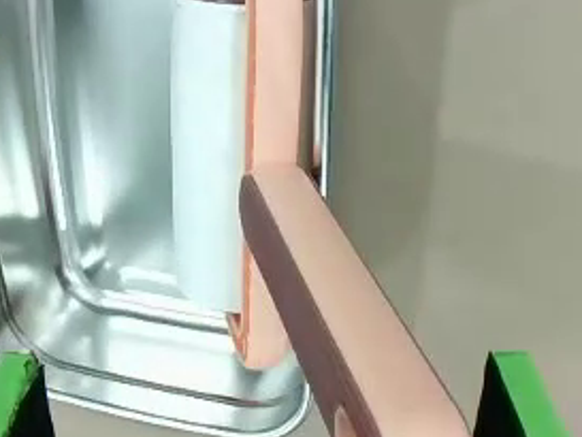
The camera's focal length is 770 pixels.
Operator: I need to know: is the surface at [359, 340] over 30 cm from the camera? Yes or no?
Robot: no
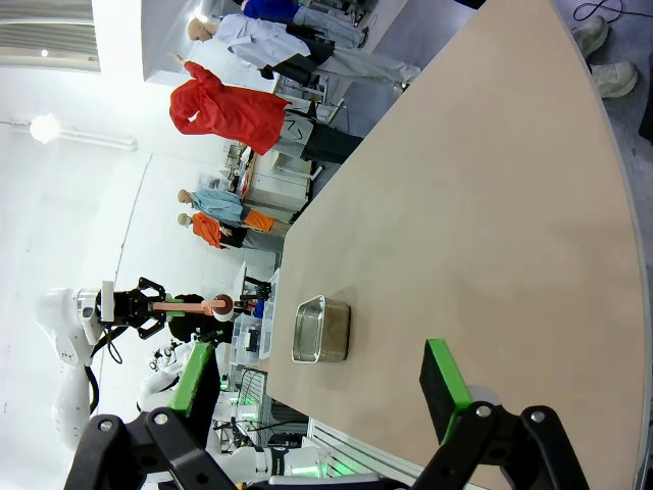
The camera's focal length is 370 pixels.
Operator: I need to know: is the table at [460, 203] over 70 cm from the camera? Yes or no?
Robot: no
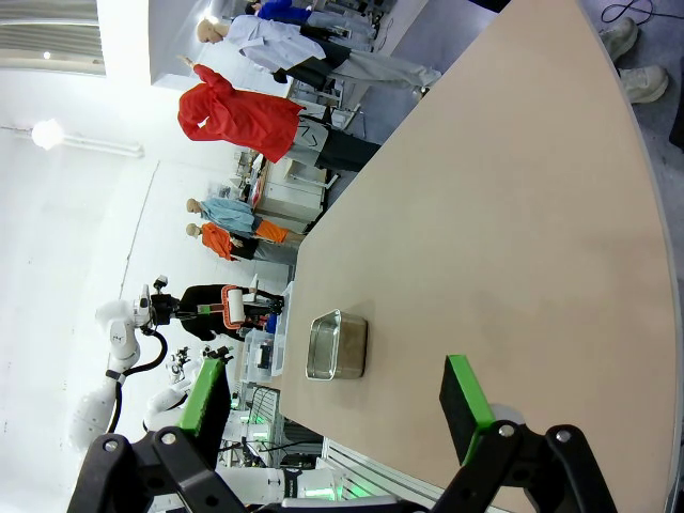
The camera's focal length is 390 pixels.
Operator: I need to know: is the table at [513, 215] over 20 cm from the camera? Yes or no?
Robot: yes
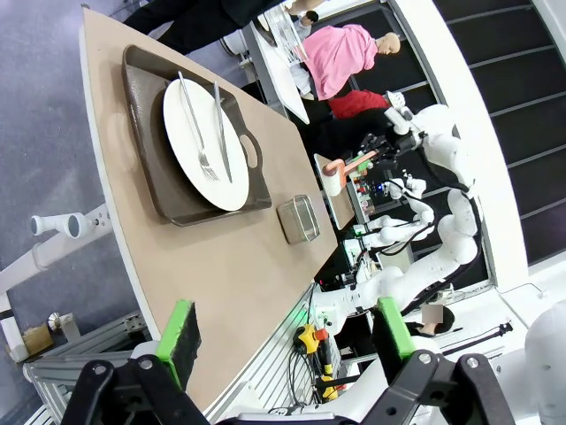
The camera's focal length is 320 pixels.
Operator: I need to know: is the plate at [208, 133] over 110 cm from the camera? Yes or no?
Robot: no
